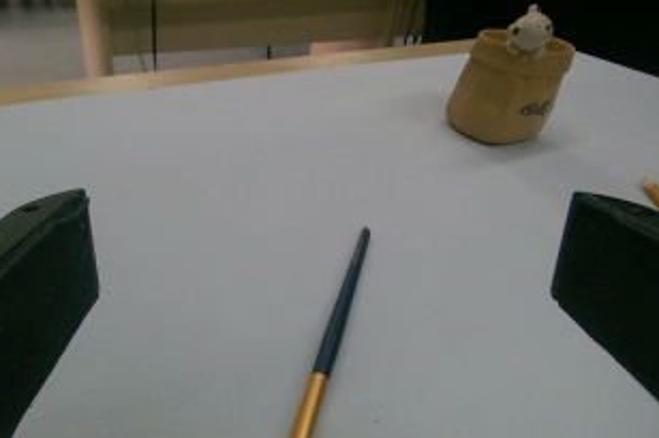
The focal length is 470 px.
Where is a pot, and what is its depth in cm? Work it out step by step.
Pixel: (510, 88)
Opposite edges: (483, 142), (541, 13)
Size in pixels = sqrt((541 - 483)**2 + (142 - 13)**2) = 141 px
Physical size ~ 10.1 cm
Depth = focal length * physical size / size in pixels = 470 * 10.1 / 141 = 33.7 cm
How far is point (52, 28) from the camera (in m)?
2.833
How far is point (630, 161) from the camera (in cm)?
37.8
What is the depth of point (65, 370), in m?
0.178
